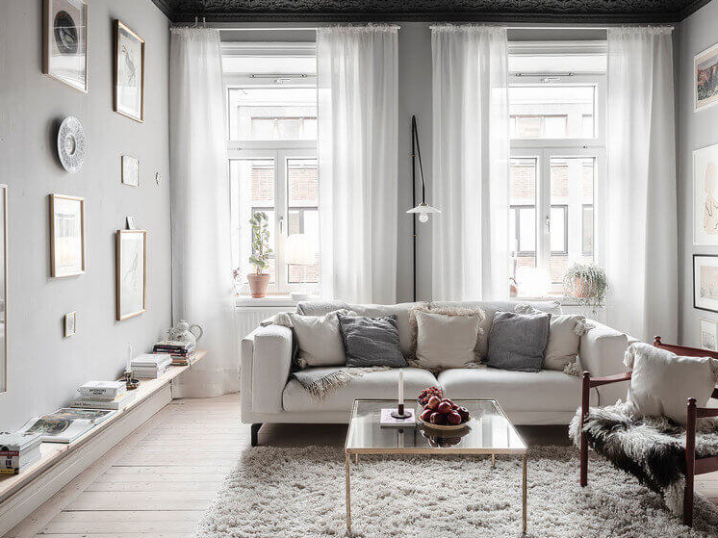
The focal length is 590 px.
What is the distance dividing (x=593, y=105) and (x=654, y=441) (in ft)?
11.4

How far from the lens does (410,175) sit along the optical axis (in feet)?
16.0

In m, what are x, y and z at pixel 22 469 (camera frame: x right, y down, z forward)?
(-1.36, 0.80, 2.49)

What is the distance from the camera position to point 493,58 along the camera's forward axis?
4739 mm

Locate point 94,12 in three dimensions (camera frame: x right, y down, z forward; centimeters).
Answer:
(-162, -158, 365)

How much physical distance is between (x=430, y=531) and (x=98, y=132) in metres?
2.99

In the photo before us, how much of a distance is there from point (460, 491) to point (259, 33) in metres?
3.90

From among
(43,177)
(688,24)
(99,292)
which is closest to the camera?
(43,177)

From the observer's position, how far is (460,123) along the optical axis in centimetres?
476

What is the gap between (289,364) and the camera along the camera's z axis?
150 inches

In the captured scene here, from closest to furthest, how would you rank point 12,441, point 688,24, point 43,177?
1. point 12,441
2. point 43,177
3. point 688,24

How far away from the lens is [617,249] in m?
4.77

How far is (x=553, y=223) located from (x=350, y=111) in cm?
201

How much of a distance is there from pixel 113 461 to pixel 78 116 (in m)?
2.02

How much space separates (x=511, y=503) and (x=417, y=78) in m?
3.39

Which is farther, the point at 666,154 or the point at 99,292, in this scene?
the point at 666,154

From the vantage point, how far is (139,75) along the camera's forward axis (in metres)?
4.25

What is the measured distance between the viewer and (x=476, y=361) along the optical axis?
4029mm

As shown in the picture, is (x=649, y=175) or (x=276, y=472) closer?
(x=276, y=472)

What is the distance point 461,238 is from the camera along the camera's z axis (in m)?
4.80

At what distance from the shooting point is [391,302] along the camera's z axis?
4.83m

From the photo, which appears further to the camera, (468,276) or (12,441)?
(468,276)

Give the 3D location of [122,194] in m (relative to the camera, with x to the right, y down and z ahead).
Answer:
(-1.59, -0.51, 4.06)
